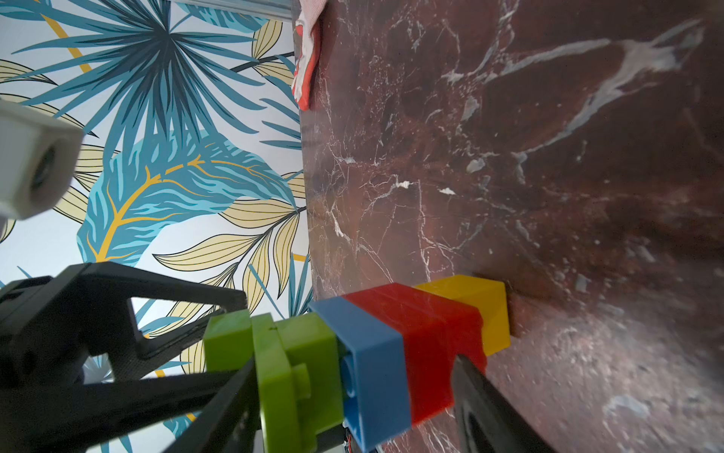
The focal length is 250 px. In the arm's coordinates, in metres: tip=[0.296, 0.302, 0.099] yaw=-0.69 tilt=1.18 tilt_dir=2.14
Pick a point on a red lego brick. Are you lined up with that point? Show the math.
Red lego brick: pixel (438, 324)
Going straight down, the gripper lands at: (357, 367)
Gap right in the image: about 0.006 m
Gap up in the image: about 0.013 m
Image right, in the arm's axes = (cos(yaw), sin(yaw)) = (cos(-0.69), sin(-0.69)) = (0.771, -0.637)
Image up, in the arm's axes = (-sin(yaw), cos(yaw)) = (0.637, 0.771)
Move = gap right * image right + gap up * image up = 0.006 * (0.771, -0.637) + 0.013 * (0.637, 0.771) = (0.013, 0.006) m
New position = tip + move = (0.296, 0.302) + (0.013, 0.006) = (0.309, 0.308) m
Length of the move = sqrt(0.013^2 + 0.006^2) = 0.014 m
Lined up (within 0.02 m)? 0.014 < 0.02, so yes
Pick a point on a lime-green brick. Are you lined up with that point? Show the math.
Lime-green brick: pixel (227, 335)
Going straight down, the gripper lands at: (357, 367)
Gap right in the image: about -0.035 m
Gap up in the image: about 0.003 m
Image right, in the arm's axes = (cos(yaw), sin(yaw)) = (cos(-0.69), sin(-0.69)) = (0.771, -0.637)
Image up, in the arm's axes = (-sin(yaw), cos(yaw)) = (0.637, 0.771)
Move = gap right * image right + gap up * image up = -0.035 * (0.771, -0.637) + 0.003 * (0.637, 0.771) = (-0.025, 0.025) m
New position = tip + move = (0.296, 0.302) + (-0.025, 0.025) = (0.271, 0.327) m
Length of the move = sqrt((-0.025)^2 + 0.025^2) = 0.035 m
Lined up (within 0.02 m)? 0.035 >= 0.02, so no
